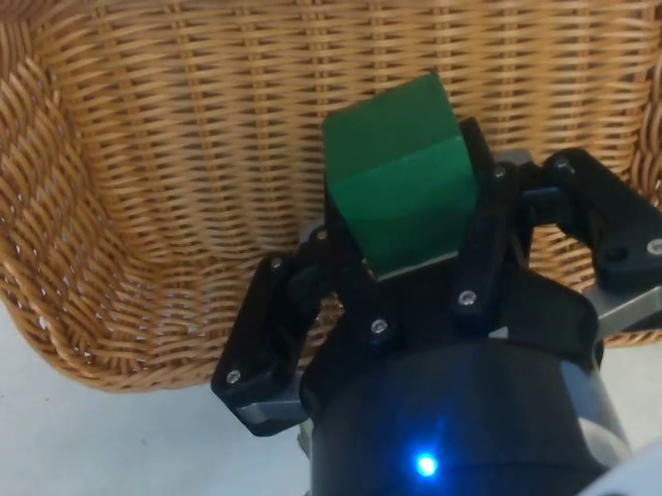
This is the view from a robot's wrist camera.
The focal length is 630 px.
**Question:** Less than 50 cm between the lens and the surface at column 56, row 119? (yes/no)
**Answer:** Yes.

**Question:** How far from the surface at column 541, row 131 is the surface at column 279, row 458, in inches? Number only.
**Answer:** 11.4

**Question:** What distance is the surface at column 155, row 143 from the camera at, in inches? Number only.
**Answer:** 10.5

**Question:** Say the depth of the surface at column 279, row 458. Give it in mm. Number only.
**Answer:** 444

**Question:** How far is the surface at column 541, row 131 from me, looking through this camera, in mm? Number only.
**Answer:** 270

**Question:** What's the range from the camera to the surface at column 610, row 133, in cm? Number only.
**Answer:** 27.2

